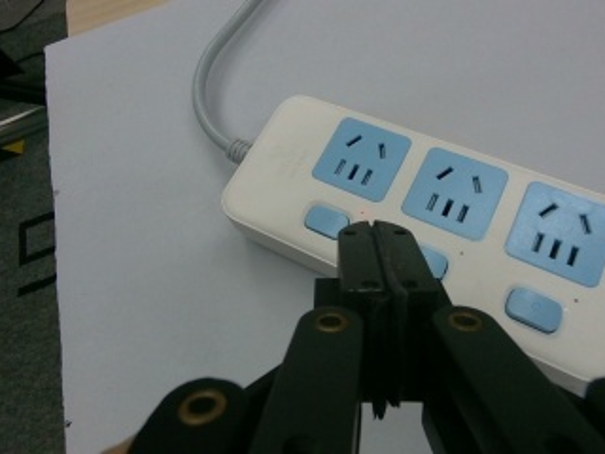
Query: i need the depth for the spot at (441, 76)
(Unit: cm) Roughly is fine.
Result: 22 centimeters.
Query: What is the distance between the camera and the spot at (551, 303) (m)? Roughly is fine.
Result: 0.14 meters.
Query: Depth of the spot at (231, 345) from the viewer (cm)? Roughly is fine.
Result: 19 centimeters.
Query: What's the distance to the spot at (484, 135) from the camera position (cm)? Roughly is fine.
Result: 20 centimeters.
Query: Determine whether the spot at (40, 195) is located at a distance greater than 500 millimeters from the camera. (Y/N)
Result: Y.
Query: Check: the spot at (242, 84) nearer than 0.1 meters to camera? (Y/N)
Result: N.
